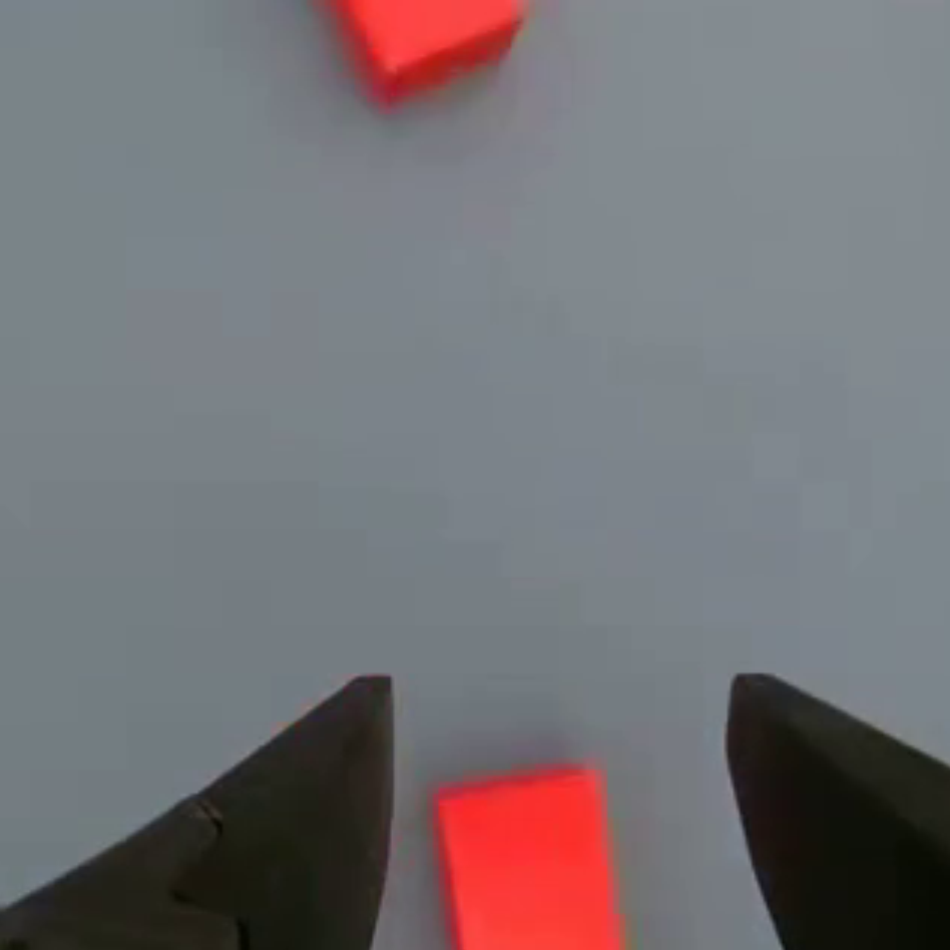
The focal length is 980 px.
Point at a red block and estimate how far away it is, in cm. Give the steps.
Location: (518, 825)
Opposite edges: (457, 943), (620, 921)
Size in pixels = √((620 − 457)² + (943 − 921)²) = 164 px
True size ≈ 3.0 cm
Distance = focal length × true size ÷ size in pixels = 980 × 3.0 ÷ 164 = 17.9 cm
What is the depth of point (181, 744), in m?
0.17
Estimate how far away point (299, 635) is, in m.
0.18
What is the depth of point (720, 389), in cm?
20.0
